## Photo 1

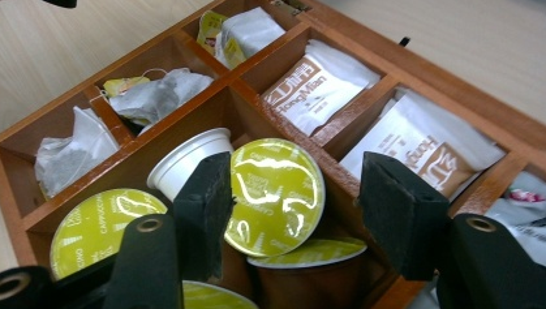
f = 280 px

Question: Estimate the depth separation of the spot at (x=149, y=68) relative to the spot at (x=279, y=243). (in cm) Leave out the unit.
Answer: 6.7

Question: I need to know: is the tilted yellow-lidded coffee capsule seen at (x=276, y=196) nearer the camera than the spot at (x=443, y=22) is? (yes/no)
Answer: Yes

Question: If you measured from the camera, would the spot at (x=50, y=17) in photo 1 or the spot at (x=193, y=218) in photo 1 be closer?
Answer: spot at (x=193, y=218) in photo 1

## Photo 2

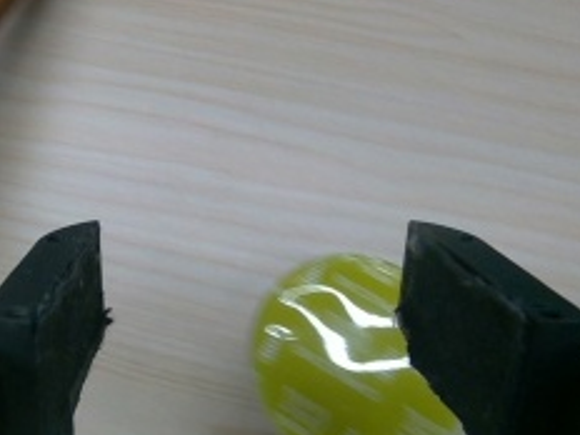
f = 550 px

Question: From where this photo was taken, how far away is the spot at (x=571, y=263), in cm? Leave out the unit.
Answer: 19.1

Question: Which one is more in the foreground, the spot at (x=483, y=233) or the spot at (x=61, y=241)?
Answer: spot at (x=61, y=241)

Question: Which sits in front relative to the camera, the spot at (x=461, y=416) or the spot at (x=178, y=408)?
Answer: spot at (x=461, y=416)

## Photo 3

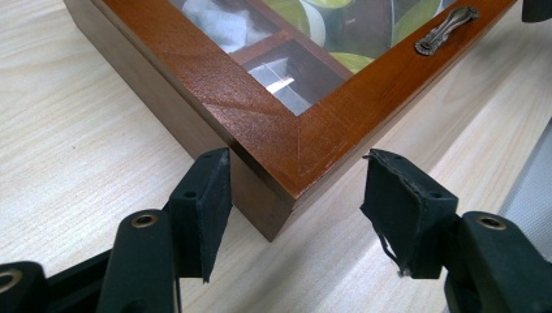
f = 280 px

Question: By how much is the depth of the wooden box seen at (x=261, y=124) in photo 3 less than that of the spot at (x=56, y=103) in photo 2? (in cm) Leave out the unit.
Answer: 10.0

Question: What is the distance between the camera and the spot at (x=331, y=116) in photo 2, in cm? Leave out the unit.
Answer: 20.7

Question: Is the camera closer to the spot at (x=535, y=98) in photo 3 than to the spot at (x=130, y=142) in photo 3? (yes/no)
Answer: No

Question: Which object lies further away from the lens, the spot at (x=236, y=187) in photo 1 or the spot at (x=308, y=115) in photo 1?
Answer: spot at (x=308, y=115) in photo 1

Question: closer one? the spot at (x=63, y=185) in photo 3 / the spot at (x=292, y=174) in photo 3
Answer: spot at (x=292, y=174) in photo 3

